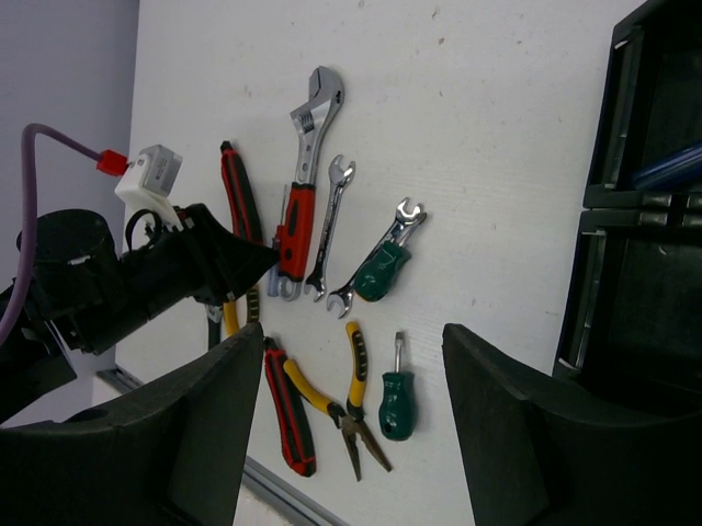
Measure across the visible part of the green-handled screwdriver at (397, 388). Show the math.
Real size ≈ 9.6 cm
Edges: (397, 332), (397, 441)
Size in the image = 441 − 332 = 109 px
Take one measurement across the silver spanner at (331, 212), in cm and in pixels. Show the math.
Real size ≈ 12.9 cm
Edges: (313, 287), (342, 169)
Size in the image = √((342 − 313)² + (287 − 169)²) = 122 px
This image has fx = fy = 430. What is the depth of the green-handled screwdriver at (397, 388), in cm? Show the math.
Depth = focal length × real size ÷ size in the image = 430 × 9.6 ÷ 109 = 37.9 cm
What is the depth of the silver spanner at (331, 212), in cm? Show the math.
Depth = focal length × real size ÷ size in the image = 430 × 12.9 ÷ 122 = 45.5 cm
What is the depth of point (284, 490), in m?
0.51
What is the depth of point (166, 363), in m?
0.66
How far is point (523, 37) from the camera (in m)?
0.34
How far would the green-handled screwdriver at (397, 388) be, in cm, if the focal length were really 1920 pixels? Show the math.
Depth = focal length × real size ÷ size in the image = 1920 × 9.6 ÷ 109 = 169.1 cm
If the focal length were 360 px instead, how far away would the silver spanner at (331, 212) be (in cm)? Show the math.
Depth = focal length × real size ÷ size in the image = 360 × 12.9 ÷ 122 = 38.1 cm
